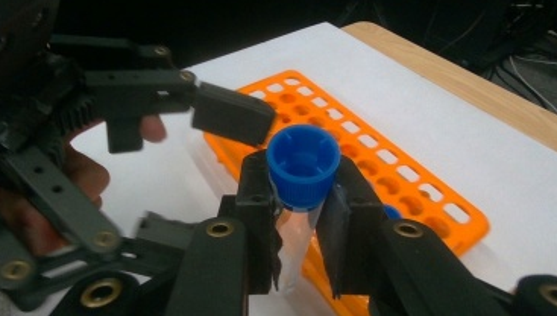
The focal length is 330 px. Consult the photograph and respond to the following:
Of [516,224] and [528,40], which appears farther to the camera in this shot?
[528,40]

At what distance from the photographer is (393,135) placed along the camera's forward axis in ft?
1.215

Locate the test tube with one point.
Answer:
(296, 242)

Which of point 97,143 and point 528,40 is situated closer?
point 97,143

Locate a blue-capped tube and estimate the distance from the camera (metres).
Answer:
(298, 207), 0.085 metres

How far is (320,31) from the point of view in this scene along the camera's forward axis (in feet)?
1.776

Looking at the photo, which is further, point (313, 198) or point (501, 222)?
point (501, 222)

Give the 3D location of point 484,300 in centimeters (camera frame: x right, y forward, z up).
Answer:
(3.1, 5.1, -2.2)

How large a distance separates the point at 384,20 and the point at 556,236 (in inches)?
55.49

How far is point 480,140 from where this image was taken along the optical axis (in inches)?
14.40

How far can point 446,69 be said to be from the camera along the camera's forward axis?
1.638 ft

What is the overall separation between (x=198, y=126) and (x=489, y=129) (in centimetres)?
34.6

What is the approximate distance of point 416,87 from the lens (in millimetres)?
433

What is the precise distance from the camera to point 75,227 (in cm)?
10.2

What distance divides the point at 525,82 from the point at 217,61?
5.322 ft

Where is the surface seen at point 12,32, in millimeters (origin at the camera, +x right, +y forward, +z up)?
(-97, 115, 46)

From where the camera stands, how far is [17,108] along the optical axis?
0.114 m

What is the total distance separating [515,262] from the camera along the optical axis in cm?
26.9

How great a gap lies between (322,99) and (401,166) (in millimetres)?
107
